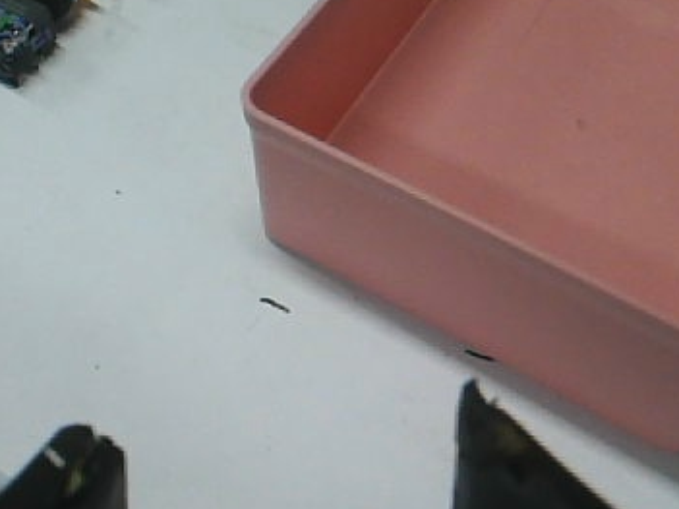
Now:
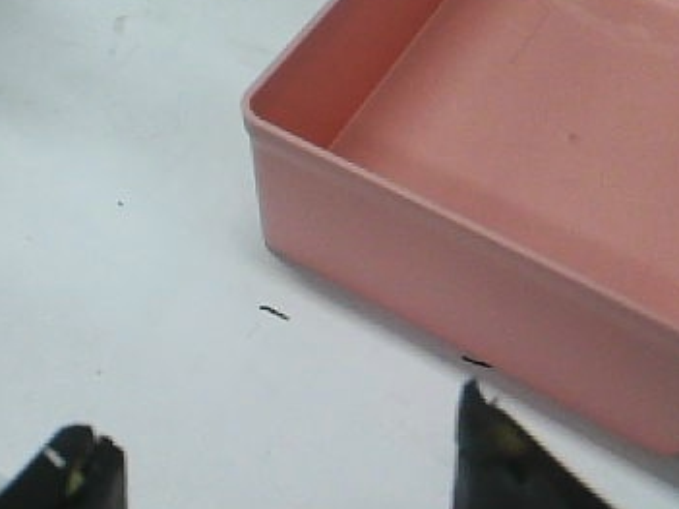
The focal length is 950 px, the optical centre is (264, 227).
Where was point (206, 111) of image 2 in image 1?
[205, 95]
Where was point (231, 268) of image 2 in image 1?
[231, 258]
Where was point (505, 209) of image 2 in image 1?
[511, 198]
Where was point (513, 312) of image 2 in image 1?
[519, 310]
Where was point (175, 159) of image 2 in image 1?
[173, 146]
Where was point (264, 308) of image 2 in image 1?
[264, 300]
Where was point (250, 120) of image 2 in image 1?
[249, 111]
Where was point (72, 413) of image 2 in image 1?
[71, 411]
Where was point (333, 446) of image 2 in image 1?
[334, 442]
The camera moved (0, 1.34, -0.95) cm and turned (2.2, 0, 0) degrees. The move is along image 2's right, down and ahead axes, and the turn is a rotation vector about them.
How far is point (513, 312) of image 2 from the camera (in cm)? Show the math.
In image 1: (519, 310)
Lens distortion: small
Corrected for the turn = (519, 310) rotated by (-2.2, 0, 0) degrees = (520, 347)
Parallax in y = 347 - 312 = 35 px
Pixels from centre = 347 - 227 = 120 px
Depth = (focal length * move down - pixels from centre * move ahead) / parallax = (950 * 1.34 - 120 * (-0.95)) / 35 = (1273 - (-114)) / 35 = 1387 / 35 = 39.6 cm
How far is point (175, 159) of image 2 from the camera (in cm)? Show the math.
In image 1: (173, 146)
Lens distortion: small
Corrected for the turn = (173, 146) rotated by (-2.2, 0, 0) degrees = (173, 183)
Parallax in y = 183 - 159 = 24 px
Pixels from centre = 183 - 227 = -44 px
Depth = (focal length * move down - pixels from centre * move ahead) / parallax = (950 * 1.34 - (-44) * (-0.95)) / 24 = (1273 - 41.8) / 24 = 1231.2 / 24 = 51.3 cm
